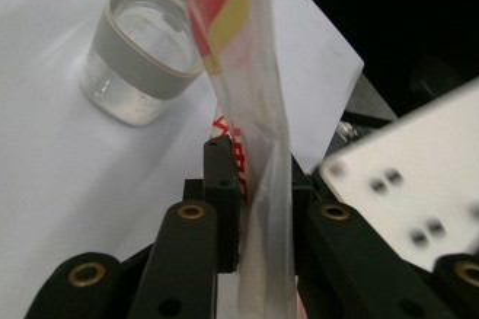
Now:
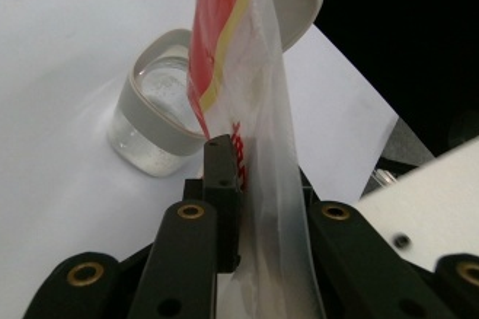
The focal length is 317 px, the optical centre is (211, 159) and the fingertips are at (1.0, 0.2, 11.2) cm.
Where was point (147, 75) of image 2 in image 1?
[121, 14]
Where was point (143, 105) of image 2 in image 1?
[123, 43]
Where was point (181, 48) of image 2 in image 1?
out of view
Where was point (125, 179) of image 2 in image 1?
[102, 131]
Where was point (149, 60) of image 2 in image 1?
out of view
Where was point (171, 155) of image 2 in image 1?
[153, 99]
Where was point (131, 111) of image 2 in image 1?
[110, 52]
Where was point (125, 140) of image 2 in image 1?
[101, 88]
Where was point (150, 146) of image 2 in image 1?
[130, 91]
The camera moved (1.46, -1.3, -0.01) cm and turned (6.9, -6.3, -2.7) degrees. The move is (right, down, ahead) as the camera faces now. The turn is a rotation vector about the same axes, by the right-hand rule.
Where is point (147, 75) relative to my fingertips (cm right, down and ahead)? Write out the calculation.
In image 1: (121, 14)
Lens distortion: small
Without the rotation = (121, 14) rotated by (-6.9, 6.3, 2.7) degrees = (166, 58)
Parallax in x = 166 - 147 = 19 px
Pixels from centre = 166 - 211 = -45 px
Depth = (focal length × move right - pixels from centre × move ahead) / parallax = (317 × 1.46 - (-45) × (-0.01)) / 19 = (462.82 - 0.45) / 19 = 462.37 / 19 = 24.3 cm
Right of the camera = (x - centre x) × depth / focal length = (147 - 211) × 24.3 / 317 = -4.9 cm
Down from the camera = (y - centre y) × depth / focal length = (75 - 159) × 24.3 / 317 = -6.4 cm
Offset = (right, down, depth) - fingertips = (-4.9, -6.4, 24.3) - (1.0, 0.2, 11.2) = (-5.9, -6.6, 13.1) cm
Is that point where the fingertips would close? no
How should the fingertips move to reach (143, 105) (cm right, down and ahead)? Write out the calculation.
In image 1: (123, 43)
Lens distortion: small
Without the rotation = (123, 43) rotated by (-6.9, 6.3, 2.7) degrees = (166, 84)
Parallax in x = 166 - 143 = 23 px
Pixels from centre = 166 - 211 = -45 px
Depth = (focal length × move right - pixels from centre × move ahead) / parallax = (317 × 1.46 - (-45) × (-0.01)) / 23 = (462.82 - 0.45) / 23 = 462.37 / 23 = 20.1 cm
Right of the camera = (x - centre x) × depth / focal length = (143 - 211) × 20.1 / 317 = -4.3 cm
Down from the camera = (y - centre y) × depth / focal length = (105 - 159) × 20.1 / 317 = -3.4 cm
Offset = (right, down, depth) - fingertips = (-4.3, -3.4, 20.1) - (1.0, 0.2, 11.2) = (-5.3, -3.6, 8.9) cm
Is that point where the fingertips would close? no
